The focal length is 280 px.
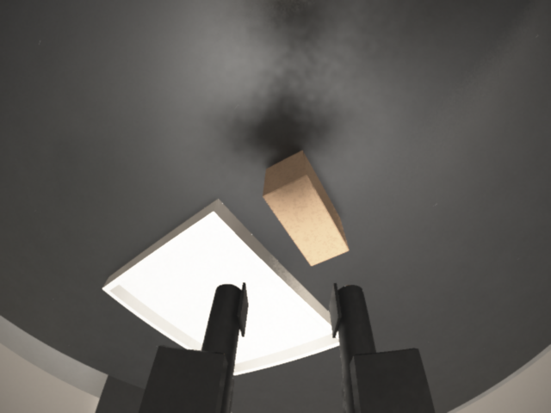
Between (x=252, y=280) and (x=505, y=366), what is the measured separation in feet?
2.834

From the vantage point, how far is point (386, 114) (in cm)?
21.3

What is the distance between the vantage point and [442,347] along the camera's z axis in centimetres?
42.4

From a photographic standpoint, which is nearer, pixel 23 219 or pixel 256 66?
pixel 256 66

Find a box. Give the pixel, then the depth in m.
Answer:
(304, 208), 0.207 m

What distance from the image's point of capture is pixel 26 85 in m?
0.192

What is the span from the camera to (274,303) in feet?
1.104

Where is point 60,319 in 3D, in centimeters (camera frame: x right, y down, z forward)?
(-43.3, 22.8, 42.1)

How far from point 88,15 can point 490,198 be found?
43.7 centimetres

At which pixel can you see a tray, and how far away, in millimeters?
(209, 264), 303 millimeters

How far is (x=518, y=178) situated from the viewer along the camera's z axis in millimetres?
236

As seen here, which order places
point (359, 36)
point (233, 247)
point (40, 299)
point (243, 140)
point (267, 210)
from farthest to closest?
1. point (40, 299)
2. point (233, 247)
3. point (267, 210)
4. point (243, 140)
5. point (359, 36)

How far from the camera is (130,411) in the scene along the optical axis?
3.636 feet

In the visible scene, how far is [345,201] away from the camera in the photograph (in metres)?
0.259

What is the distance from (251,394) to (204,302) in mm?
354

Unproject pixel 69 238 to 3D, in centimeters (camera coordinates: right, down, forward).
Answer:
(-26.9, 4.2, 29.8)

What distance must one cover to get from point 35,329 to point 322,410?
0.772 metres

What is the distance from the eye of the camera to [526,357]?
54.3 centimetres

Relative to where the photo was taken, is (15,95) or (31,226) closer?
(15,95)
